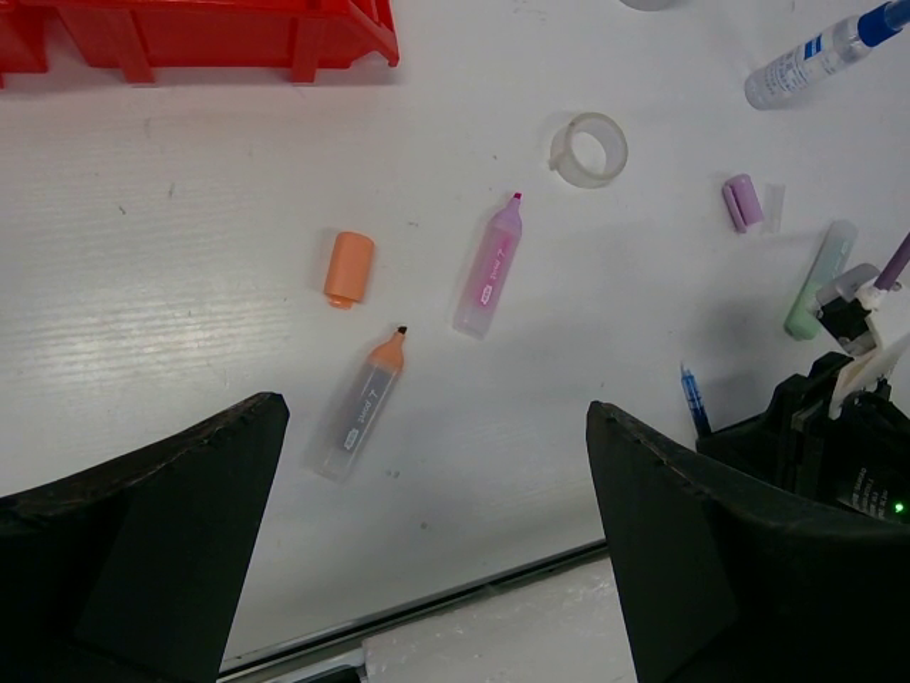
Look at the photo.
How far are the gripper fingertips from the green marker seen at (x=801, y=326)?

About 426 mm.

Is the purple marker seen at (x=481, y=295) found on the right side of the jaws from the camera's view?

Yes.

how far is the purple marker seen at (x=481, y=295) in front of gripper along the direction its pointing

About 177 mm.

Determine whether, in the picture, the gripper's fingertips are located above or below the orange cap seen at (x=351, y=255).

Below.

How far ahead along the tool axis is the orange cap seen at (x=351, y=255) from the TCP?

About 171 mm.

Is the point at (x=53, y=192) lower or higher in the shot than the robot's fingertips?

Higher.

